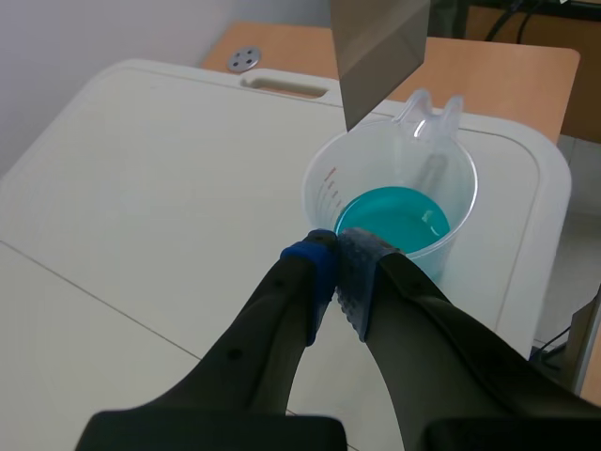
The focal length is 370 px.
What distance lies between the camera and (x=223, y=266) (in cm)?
31.5

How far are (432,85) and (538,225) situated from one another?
1.639 feet

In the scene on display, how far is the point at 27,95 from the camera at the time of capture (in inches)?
21.36

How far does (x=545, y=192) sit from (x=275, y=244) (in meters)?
0.210

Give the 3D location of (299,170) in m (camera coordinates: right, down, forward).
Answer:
(-0.004, -0.058, 0.344)

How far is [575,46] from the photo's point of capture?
0.787 metres

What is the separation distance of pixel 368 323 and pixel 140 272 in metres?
0.278

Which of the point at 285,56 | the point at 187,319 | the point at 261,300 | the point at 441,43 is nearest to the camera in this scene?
the point at 261,300

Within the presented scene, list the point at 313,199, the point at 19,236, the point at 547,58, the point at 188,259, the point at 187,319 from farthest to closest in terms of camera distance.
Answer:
the point at 547,58, the point at 19,236, the point at 188,259, the point at 187,319, the point at 313,199

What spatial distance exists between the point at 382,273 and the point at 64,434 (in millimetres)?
301

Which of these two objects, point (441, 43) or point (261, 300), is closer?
point (261, 300)

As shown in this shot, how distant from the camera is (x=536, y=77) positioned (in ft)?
2.068

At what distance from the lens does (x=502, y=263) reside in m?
0.254

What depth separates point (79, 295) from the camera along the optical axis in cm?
33.5

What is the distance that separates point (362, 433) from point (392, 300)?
0.173m

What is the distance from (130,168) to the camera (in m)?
0.401

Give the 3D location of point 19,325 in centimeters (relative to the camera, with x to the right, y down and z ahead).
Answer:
(-26.0, 8.5, 33.4)

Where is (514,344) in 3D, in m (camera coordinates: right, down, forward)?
(0.131, 0.069, 0.227)

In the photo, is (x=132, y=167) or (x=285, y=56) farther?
(x=285, y=56)

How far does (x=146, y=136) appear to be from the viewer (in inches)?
16.57

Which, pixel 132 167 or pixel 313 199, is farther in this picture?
pixel 132 167

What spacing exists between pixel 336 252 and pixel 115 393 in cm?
25.2

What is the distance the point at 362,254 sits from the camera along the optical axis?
0.110 metres
